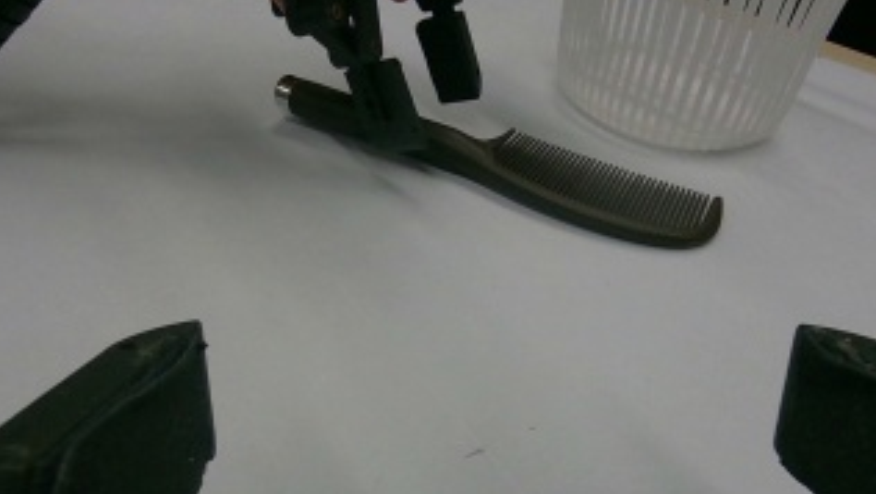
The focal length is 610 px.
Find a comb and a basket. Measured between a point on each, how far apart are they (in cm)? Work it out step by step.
Comb: at (625, 203), depth ≈ 25.6 cm
Basket: at (686, 48), depth ≈ 27.1 cm
Difference across the image ≈ 8.0 cm
Depth difference = 27.1 − 25.6 = 1.5 cm
Distance = √(difference across the image² + depth difference²) = √(8.0² + 1.5²) = 8.1 cm
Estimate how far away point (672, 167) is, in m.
0.29
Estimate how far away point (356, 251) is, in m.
0.24
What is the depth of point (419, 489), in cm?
16.2
